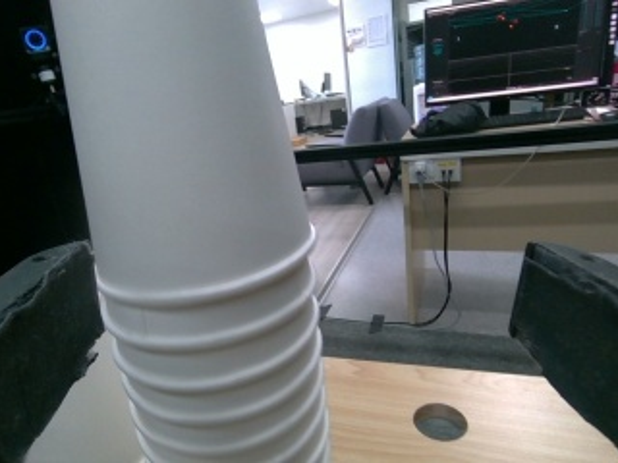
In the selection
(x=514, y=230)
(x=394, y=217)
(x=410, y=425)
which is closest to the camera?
(x=410, y=425)

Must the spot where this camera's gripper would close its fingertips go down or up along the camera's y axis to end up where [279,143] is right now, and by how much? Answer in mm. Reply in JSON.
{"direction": "up", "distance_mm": 36}

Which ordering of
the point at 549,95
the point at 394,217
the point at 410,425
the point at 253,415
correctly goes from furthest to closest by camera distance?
the point at 394,217 > the point at 549,95 > the point at 410,425 > the point at 253,415

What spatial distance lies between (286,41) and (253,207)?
203.56 inches

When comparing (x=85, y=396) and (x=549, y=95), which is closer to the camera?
(x=85, y=396)

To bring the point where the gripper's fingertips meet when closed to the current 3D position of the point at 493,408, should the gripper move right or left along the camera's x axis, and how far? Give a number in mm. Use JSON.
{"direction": "right", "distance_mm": 186}

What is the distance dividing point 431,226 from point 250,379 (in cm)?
151.8

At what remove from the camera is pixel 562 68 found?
5.422ft

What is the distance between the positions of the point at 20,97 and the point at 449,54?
1513 millimetres

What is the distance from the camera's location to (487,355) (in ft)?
5.054

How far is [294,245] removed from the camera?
147 millimetres

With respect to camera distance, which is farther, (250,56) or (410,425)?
(410,425)

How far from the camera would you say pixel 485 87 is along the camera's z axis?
1.697 meters

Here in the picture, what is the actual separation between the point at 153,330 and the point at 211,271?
0.097 ft

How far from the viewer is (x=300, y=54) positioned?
15.858ft

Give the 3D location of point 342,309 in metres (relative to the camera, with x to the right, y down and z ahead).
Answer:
(0.148, 0.357, 1.939)

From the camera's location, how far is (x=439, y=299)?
190.6 cm

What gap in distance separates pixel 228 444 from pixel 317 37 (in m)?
5.102

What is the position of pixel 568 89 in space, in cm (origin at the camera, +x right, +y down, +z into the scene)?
(97.3, -53.5, 167.2)

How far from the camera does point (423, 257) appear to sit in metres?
1.717

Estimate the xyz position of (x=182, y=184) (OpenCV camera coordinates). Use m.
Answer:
(-0.038, -0.014, 0.123)

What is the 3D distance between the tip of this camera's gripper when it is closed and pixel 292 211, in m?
0.037

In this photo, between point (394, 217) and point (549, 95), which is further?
point (394, 217)

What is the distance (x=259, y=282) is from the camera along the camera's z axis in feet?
0.444

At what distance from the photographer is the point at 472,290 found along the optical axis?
6.537ft

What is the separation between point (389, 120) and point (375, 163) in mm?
436

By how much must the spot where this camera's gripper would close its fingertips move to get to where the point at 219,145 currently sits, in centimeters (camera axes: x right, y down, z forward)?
(-2.5, -3.2, 1.2)
